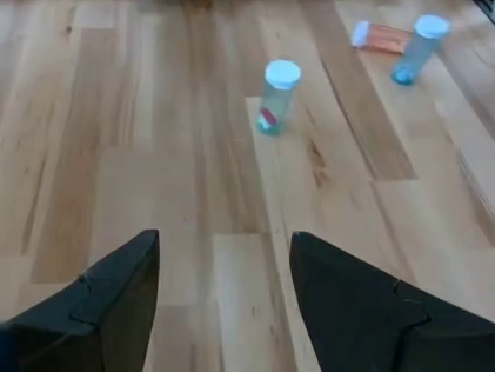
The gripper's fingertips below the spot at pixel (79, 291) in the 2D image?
No.

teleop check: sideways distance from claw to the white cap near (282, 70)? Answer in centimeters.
5.4 centimeters to the right.

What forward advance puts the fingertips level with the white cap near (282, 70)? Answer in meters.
0.208 meters.

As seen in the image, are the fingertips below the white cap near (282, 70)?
Yes.

